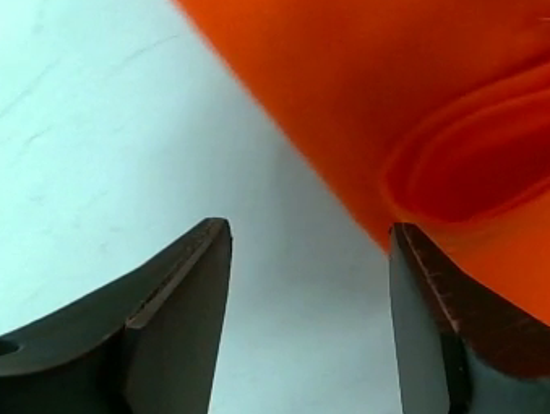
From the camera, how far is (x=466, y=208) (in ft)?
0.580

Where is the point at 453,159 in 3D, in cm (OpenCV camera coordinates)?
(4.9, -1.3, 16.9)

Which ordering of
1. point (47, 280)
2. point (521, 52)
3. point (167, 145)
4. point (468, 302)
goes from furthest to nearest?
point (47, 280) → point (167, 145) → point (521, 52) → point (468, 302)

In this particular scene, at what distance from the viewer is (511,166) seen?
0.167 meters

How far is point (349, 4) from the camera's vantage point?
149mm

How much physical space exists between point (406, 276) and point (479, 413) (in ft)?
0.186

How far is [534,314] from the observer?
19.0 cm

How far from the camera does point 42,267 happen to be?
0.213m

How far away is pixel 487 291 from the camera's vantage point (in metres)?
0.098

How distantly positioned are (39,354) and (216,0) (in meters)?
0.104

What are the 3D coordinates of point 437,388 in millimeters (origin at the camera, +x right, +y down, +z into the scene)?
(21, 24, 83)

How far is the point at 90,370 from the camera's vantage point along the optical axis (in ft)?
0.240

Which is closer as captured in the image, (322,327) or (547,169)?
(547,169)

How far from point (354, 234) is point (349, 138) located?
3.7cm

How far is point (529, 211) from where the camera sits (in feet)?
0.560

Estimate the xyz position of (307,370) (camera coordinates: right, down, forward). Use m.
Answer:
(0.012, 0.058, 0.230)

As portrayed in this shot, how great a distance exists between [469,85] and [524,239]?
0.165ft

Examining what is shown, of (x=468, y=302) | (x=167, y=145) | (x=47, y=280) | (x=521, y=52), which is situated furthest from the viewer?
(x=47, y=280)

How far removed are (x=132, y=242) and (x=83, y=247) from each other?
0.016 metres

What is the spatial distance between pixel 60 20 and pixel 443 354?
0.137 metres

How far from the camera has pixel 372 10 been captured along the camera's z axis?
5.88 inches

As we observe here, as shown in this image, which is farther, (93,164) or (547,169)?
(93,164)

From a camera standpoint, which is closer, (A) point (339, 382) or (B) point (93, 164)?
(B) point (93, 164)
